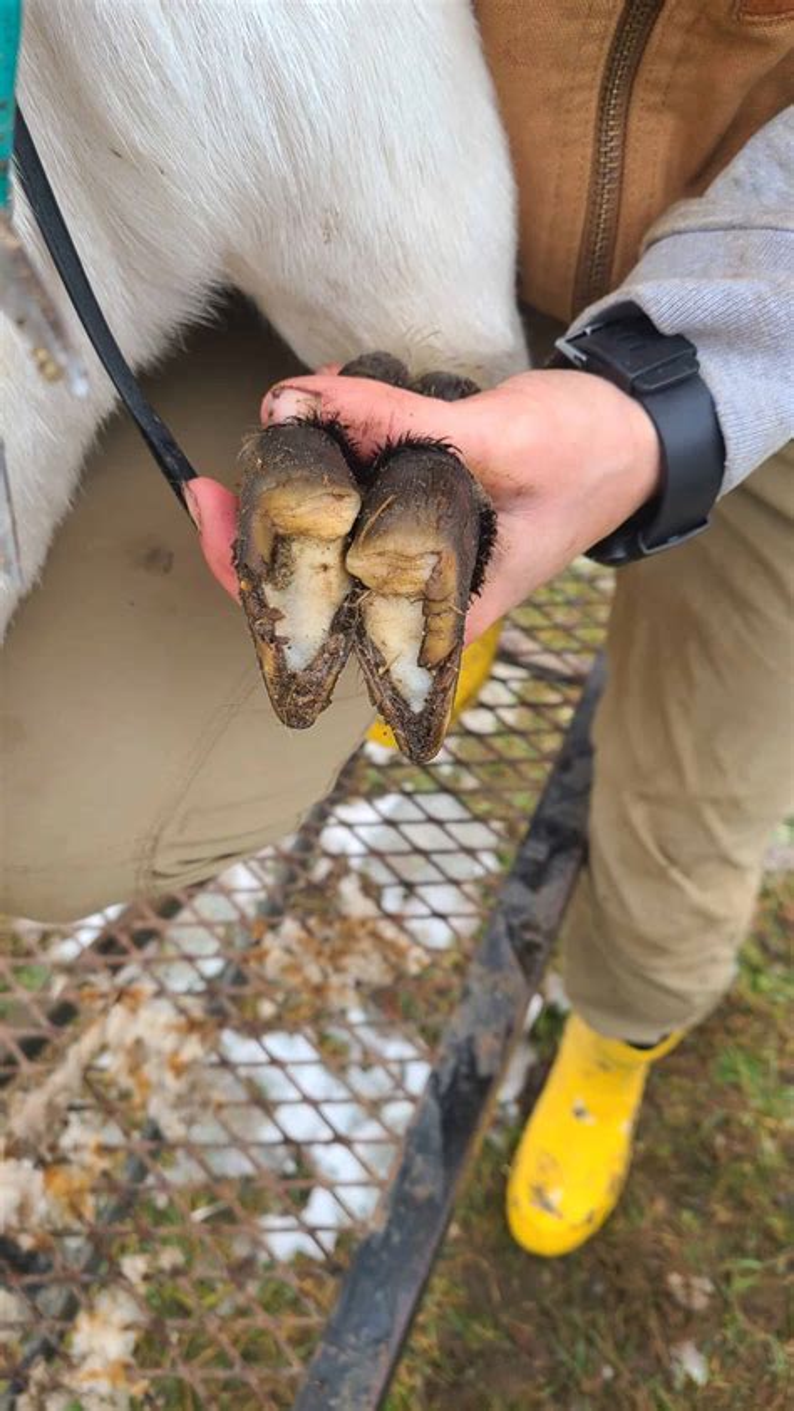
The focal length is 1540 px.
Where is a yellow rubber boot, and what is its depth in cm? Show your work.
Pixel: (578, 1140)
Opposite edges: (538, 1252), (613, 1039)
Size in pixels = √((613 - 538)² + (1252 - 1039)²) = 226 px
Actual size ≈ 16.7 cm
Depth = focal length · actual size / size in pixels = 1540 · 16.7 / 226 = 113.8 cm
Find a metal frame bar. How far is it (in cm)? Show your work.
Pixel: (459, 1090)
Opposite edges: (339, 1406), (600, 662)
Size in pixels = √((600 - 339)² + (1406 - 662)²) = 788 px
Actual size ≈ 46.1 cm
Depth = focal length · actual size / size in pixels = 1540 · 46.1 / 788 = 90.1 cm
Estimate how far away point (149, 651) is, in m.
0.70
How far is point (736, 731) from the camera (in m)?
0.85
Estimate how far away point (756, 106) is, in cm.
64.3
